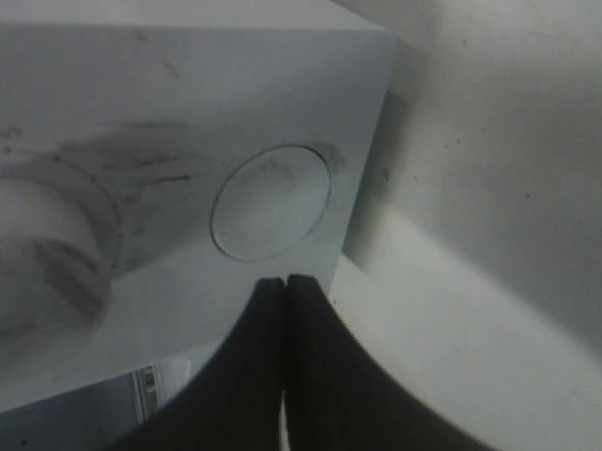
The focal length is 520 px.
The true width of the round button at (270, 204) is 38 millimeters.
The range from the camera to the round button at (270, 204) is 142 millimeters.
